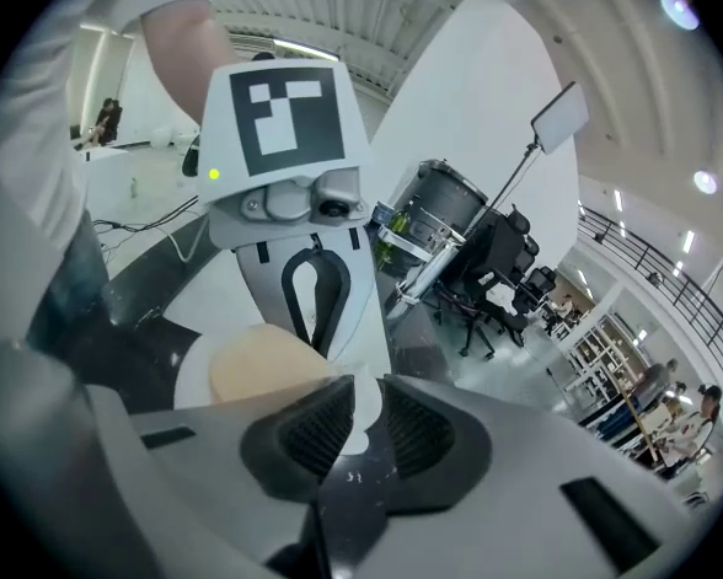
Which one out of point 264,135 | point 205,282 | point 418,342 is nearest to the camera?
point 264,135

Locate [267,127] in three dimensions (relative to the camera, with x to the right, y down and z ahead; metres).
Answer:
(-0.055, -0.092, 0.078)

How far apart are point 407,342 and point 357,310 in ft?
0.651

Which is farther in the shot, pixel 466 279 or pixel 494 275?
pixel 466 279

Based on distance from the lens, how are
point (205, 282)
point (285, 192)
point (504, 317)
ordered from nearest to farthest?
point (285, 192)
point (205, 282)
point (504, 317)

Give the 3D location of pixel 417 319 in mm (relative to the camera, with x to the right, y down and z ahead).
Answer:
(118, 63, 379)

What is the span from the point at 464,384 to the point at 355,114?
1.544 metres

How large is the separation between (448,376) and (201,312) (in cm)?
37.4

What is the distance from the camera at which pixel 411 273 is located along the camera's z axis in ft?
1.353

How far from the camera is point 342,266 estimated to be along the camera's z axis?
14.1cm

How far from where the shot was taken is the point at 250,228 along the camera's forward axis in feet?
0.381

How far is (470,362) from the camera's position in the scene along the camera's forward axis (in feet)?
4.493

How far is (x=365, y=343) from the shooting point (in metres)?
0.277

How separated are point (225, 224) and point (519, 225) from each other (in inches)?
76.58

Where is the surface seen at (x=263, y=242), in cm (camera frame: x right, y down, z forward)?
(-7.0, -3.3, 12.2)

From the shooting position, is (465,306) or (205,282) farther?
(465,306)

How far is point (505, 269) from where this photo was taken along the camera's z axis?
1388 millimetres

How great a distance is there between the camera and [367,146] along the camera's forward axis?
10.4 centimetres

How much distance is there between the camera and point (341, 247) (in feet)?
0.448

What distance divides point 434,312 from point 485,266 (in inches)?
23.26

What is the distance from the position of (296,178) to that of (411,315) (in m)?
0.337

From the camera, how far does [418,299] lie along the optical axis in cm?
41.2

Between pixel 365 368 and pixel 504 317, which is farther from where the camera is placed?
pixel 504 317
